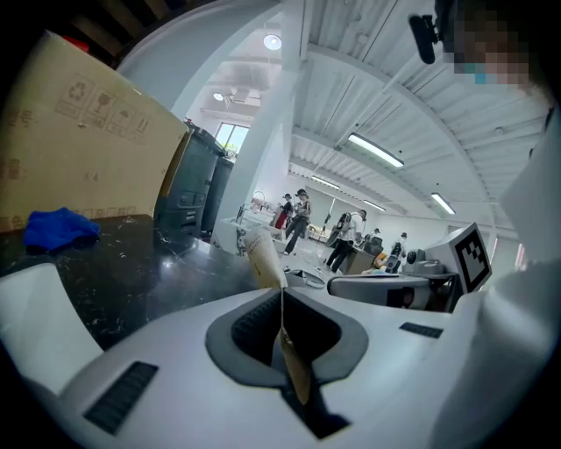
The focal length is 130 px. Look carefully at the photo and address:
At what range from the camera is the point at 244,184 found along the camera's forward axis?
1204mm

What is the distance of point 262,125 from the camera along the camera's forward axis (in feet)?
3.759

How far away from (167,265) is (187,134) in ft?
1.386

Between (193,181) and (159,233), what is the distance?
74.6cm

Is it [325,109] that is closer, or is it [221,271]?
[221,271]

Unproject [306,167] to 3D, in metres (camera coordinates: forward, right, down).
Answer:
(3.950, 0.788, -1.805)

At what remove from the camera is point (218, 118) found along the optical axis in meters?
5.592

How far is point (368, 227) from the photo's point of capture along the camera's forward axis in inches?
165.84

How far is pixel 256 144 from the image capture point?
3.823 feet

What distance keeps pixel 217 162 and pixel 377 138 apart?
8.850 feet

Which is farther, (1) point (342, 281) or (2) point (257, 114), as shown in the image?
(2) point (257, 114)

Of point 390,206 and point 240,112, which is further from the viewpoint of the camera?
point 240,112

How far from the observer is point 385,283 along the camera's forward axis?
10.1 centimetres

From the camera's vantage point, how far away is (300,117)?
2.189 m

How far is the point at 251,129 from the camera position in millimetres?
1150

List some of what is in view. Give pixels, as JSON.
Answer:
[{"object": "long tan tube", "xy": [260, 253]}]

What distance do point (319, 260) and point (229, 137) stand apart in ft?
22.610

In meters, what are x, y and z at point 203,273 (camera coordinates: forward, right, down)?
(0.197, -0.131, 0.083)
